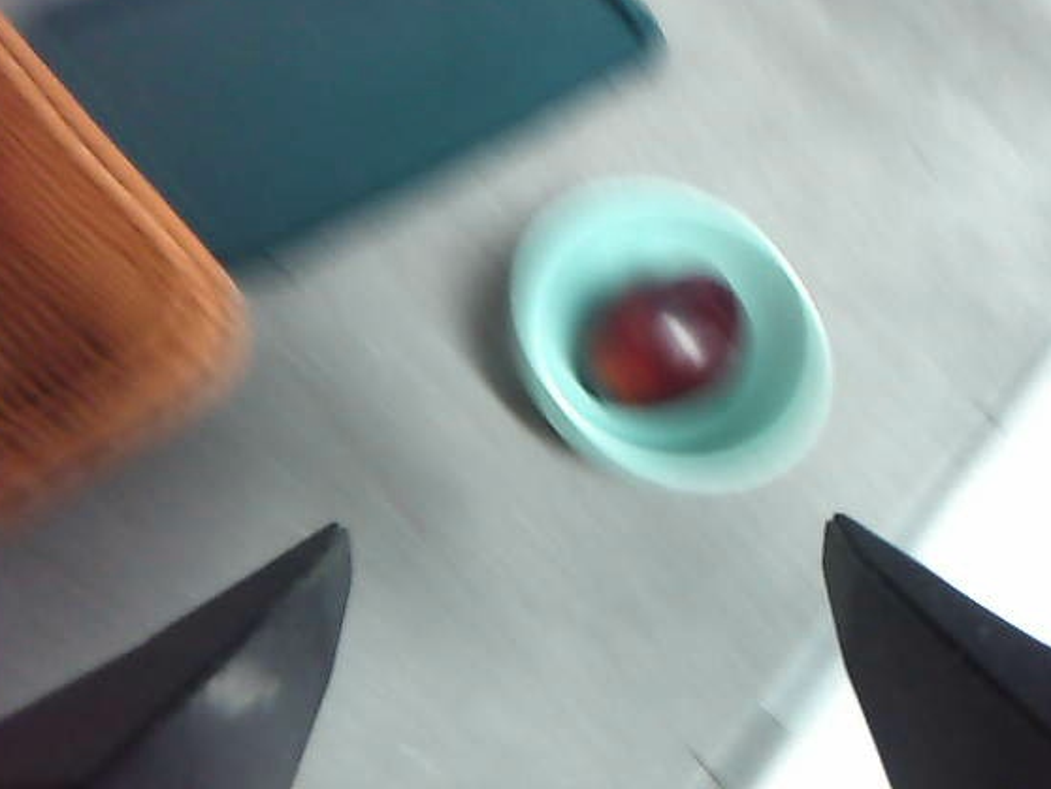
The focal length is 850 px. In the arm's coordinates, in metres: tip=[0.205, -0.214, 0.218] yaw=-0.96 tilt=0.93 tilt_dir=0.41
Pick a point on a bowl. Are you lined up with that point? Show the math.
Bowl: pixel (782, 413)
Going straight down, the gripper lands at: (444, 721)
Gap right in the image ≈ 0.112 m
Gap up in the image ≈ 0.104 m
Image right, in the arm's axes = (cos(yaw), sin(yaw)) = (cos(-0.96), sin(-0.96)) = (0.574, -0.819)
Image up, in the arm's axes = (-sin(yaw), cos(yaw)) = (0.819, 0.574)
Move = gap right × image right + gap up × image up = 0.112 × (0.574, -0.819) + 0.104 × (0.819, 0.574) = (0.149, -0.032) m
Target = tip + move = (0.205, -0.214) + (0.149, -0.032) = (0.354, -0.246) m
Distance to move = √(0.149² + (-0.032)²) = 0.152 m
Lined up (within 0.02 m)? 0.152 ≥ 0.02, so no
